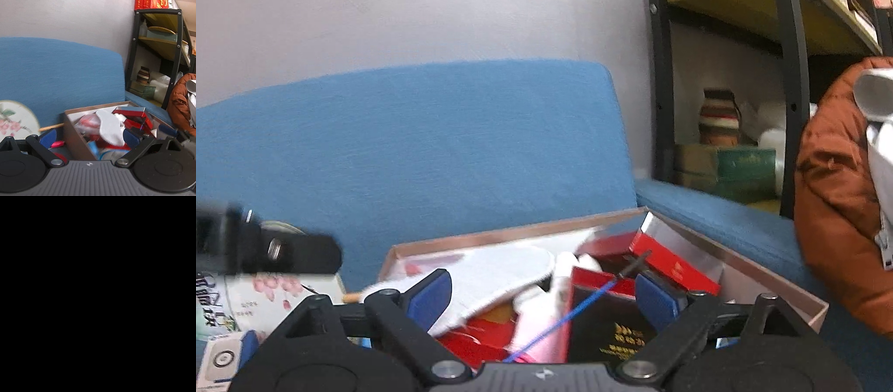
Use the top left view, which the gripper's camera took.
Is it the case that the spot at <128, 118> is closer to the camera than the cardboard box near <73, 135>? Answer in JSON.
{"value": false}

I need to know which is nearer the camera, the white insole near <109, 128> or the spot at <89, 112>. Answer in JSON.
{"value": "white insole near <109, 128>"}

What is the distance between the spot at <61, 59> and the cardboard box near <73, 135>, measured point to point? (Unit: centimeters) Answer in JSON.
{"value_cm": 22.8}

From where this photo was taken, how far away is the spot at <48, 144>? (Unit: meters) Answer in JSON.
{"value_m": 0.106}

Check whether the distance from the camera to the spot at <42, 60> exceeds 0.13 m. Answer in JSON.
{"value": true}

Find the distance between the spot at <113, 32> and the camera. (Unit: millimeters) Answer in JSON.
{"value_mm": 504}

